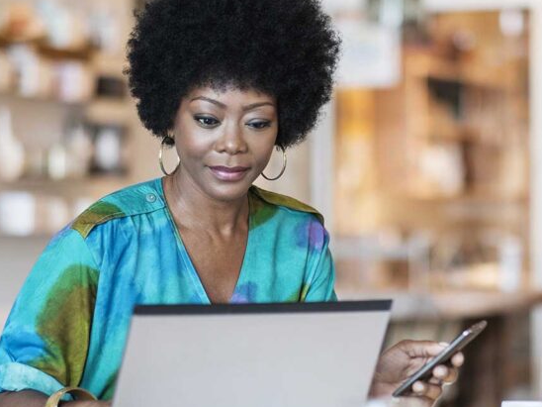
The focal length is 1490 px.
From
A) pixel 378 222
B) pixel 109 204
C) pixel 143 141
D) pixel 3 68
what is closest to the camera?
pixel 109 204

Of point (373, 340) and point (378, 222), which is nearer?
point (373, 340)

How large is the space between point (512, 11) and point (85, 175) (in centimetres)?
227

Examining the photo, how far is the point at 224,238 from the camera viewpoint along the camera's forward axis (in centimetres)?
229

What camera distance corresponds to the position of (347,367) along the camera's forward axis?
170 cm

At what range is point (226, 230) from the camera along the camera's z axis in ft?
7.50

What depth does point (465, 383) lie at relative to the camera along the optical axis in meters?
7.61

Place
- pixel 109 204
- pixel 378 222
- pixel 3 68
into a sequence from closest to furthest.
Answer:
pixel 109 204, pixel 3 68, pixel 378 222

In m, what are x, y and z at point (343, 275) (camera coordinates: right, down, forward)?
(0.38, 0.38, 7.79)

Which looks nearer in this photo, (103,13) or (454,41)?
(103,13)

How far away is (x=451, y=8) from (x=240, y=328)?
18.6 feet

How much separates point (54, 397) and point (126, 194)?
0.42 metres

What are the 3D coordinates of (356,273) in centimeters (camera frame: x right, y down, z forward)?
(45, 37, 784)

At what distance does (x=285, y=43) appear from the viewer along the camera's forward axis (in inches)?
90.5

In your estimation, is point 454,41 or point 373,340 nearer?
point 373,340

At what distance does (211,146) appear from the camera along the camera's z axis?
2187 mm

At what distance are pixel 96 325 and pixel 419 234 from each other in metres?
7.21

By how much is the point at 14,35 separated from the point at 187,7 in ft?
11.3

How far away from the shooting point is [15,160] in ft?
18.6

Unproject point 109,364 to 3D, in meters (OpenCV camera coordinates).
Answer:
(-0.23, 0.23, 2.16)

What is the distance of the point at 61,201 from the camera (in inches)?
237

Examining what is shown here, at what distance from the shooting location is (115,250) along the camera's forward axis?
2.16 metres

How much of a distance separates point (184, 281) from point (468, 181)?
7.77 m
